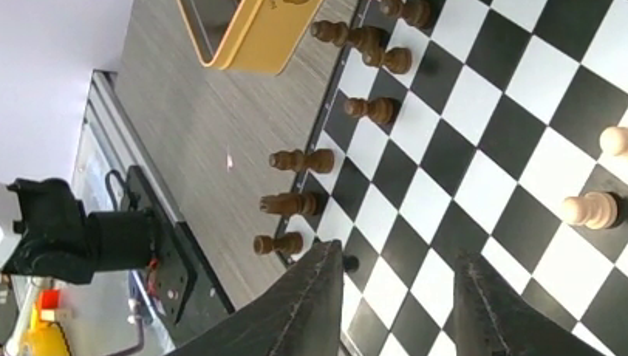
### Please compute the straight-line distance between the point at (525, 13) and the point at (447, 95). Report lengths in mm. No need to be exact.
roughly 63mm

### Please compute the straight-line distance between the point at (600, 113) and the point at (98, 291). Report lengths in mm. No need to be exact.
roughly 767mm

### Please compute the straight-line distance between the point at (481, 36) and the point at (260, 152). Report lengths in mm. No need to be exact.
roughly 265mm

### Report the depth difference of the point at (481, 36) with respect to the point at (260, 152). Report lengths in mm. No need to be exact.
roughly -226mm

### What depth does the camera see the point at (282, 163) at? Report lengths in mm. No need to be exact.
roughly 428mm

